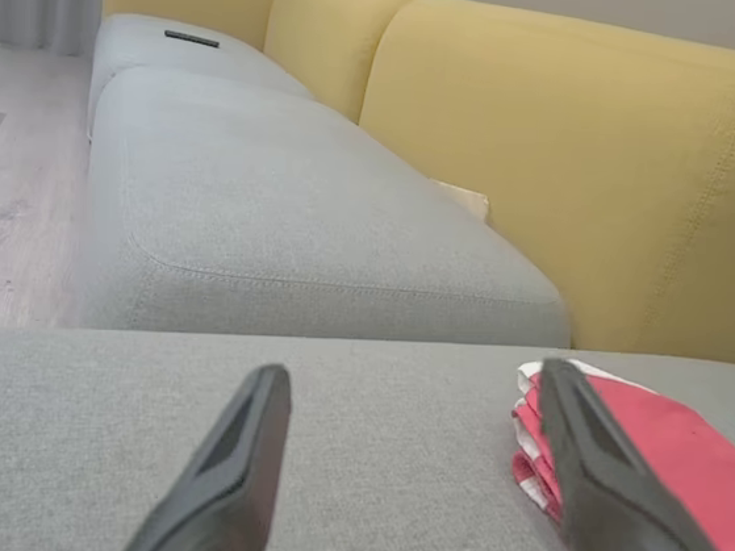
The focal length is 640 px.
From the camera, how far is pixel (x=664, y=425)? 13.6 inches
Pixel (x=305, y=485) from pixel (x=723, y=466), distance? 8.5 inches
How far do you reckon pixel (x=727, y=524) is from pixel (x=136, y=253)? 21.9 inches
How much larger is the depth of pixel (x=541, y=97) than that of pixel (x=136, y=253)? 14.5 inches
